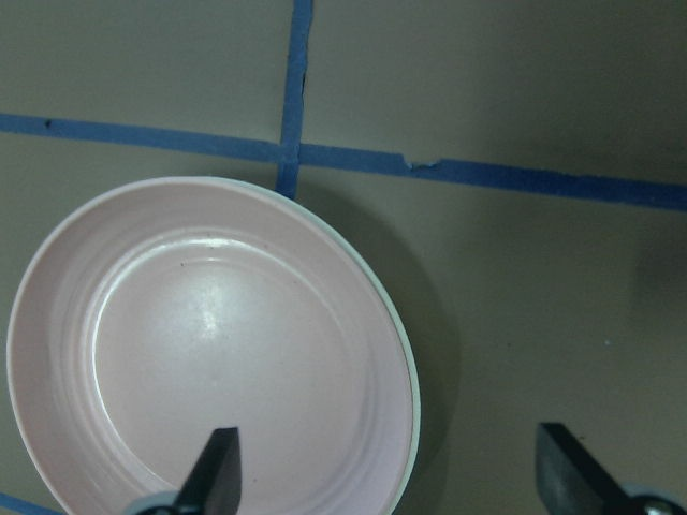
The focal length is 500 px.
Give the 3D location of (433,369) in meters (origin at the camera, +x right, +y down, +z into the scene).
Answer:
(0.041, 0.052, 0.235)

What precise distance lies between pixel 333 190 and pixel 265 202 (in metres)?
0.035

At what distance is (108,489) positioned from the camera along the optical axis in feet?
0.890

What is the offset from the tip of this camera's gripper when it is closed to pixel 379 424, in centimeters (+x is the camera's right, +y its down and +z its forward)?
(0.3, 2.0, 7.4)

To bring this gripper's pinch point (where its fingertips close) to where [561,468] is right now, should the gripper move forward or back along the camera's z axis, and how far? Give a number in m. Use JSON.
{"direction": "back", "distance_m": 0.032}

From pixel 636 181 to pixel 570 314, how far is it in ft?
0.199

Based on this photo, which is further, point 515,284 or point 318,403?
point 318,403

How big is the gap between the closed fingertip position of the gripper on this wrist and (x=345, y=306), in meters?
0.078

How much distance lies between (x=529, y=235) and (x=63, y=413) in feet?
0.841

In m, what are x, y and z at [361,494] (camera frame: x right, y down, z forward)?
(0.007, 0.112, 0.238)

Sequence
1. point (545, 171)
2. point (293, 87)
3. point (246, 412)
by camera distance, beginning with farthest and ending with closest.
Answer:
point (246, 412), point (293, 87), point (545, 171)

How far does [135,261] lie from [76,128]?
3.18 inches

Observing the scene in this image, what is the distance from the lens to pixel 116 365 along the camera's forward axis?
0.272 meters

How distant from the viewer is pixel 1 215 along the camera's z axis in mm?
288

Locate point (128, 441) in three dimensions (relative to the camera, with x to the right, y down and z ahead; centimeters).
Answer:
(-12.2, 10.2, 27.7)

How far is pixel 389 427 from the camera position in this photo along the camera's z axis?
0.231 metres

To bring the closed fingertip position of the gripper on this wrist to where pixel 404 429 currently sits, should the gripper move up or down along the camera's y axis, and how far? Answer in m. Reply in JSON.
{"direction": "down", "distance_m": 0.020}

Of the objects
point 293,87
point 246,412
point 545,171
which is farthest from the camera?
point 246,412

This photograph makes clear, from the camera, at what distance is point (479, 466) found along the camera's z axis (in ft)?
0.775

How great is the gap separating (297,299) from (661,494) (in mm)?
182

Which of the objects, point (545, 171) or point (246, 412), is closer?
point (545, 171)

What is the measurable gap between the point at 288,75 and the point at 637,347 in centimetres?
19.5

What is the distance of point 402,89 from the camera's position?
219 mm

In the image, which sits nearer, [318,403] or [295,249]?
[295,249]

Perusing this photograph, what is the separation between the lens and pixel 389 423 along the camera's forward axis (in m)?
0.231

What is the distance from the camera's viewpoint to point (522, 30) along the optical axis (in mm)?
203

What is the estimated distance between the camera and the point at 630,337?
21.1cm
